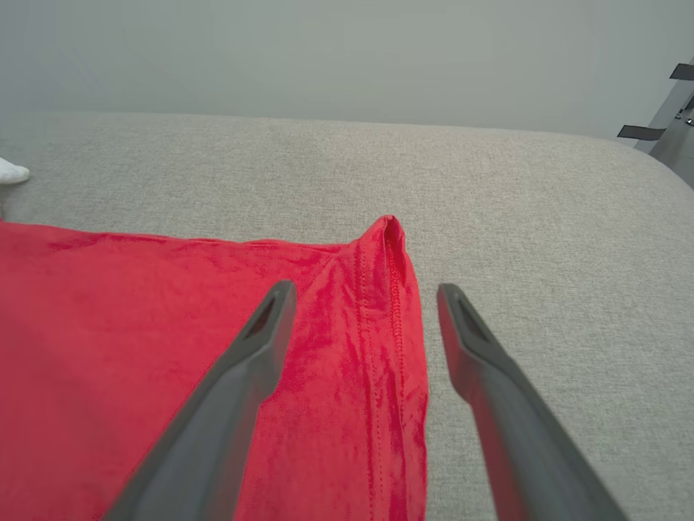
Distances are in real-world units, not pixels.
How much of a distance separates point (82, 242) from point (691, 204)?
0.440 metres

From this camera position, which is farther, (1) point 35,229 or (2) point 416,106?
(2) point 416,106

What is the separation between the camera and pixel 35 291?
0.611 ft

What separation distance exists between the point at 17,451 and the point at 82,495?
36 mm

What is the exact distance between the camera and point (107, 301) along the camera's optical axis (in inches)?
7.29

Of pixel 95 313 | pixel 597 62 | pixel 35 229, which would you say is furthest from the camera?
pixel 597 62

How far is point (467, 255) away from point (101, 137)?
1.012 ft

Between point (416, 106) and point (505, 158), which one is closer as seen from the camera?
point (505, 158)

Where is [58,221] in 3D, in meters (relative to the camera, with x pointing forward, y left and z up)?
(0.223, 0.183, 0.025)

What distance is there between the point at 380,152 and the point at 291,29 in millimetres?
260

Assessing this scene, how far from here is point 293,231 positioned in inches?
8.84

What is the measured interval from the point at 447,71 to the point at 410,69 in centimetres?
4.7

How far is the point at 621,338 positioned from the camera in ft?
0.621

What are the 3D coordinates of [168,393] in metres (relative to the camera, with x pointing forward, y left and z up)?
(0.158, 0.080, -0.059)

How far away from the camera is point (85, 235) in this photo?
21.1 cm

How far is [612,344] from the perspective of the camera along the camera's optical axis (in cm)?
18.6

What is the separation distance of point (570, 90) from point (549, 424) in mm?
519

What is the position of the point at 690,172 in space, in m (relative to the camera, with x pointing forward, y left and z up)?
(1.051, -1.067, 0.273)

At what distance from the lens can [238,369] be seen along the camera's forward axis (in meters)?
0.076

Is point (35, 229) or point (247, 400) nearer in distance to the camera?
point (247, 400)

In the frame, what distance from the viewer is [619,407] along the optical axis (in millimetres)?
165

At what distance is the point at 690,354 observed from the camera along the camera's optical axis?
0.186 metres

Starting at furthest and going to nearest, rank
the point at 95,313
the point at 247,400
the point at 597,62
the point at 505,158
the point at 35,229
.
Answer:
the point at 597,62 > the point at 505,158 > the point at 35,229 > the point at 95,313 > the point at 247,400
